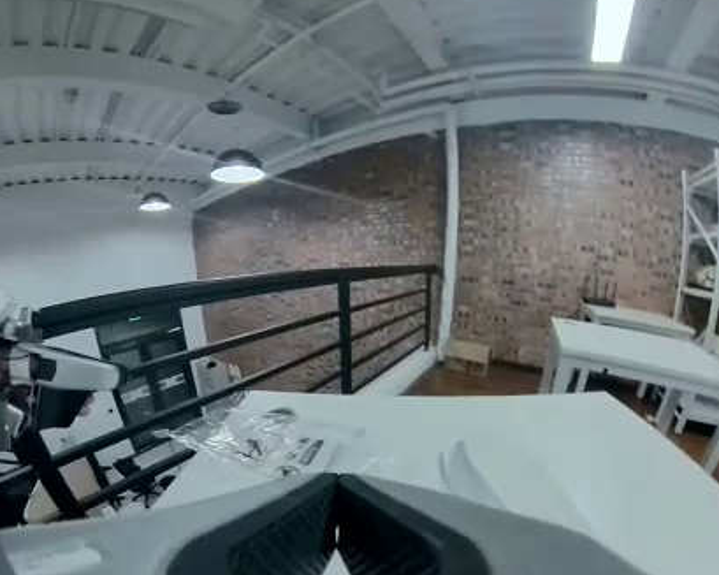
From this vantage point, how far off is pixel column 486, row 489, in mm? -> 252 millimetres
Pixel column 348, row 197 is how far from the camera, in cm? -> 324.7 centimetres
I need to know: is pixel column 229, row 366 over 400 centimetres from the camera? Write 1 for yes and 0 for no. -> 1
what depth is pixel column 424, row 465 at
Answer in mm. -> 304 millimetres
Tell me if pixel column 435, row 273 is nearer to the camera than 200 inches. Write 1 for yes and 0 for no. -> 1
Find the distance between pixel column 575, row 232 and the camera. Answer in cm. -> 202.8 centimetres
